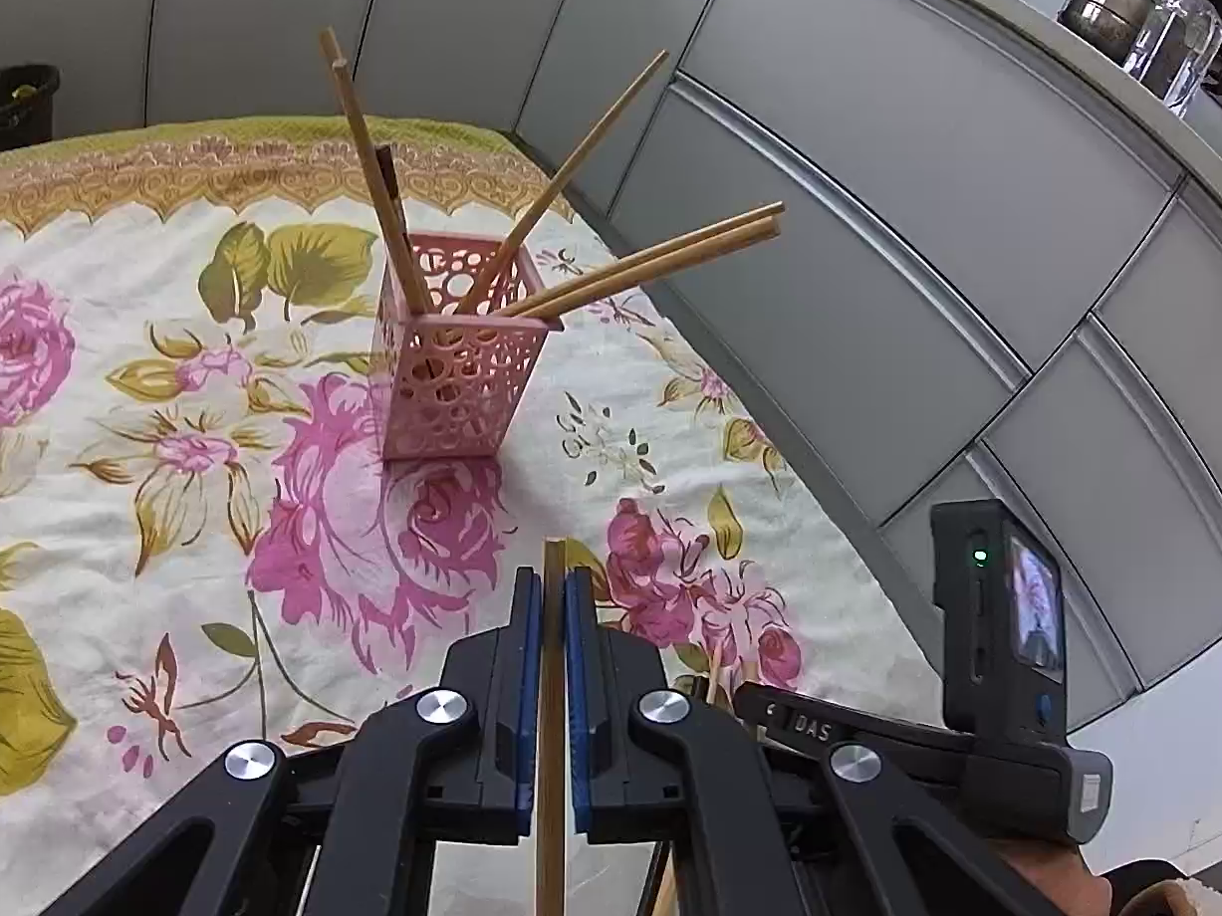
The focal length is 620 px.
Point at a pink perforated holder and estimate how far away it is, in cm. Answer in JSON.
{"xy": [449, 381], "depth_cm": 29.2}
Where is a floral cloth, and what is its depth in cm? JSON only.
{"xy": [145, 543], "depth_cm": 23.9}
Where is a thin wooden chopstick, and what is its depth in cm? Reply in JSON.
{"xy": [394, 233], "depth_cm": 20.5}
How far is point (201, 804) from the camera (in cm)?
5.5
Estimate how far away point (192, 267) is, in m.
0.356
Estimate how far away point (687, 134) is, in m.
0.910
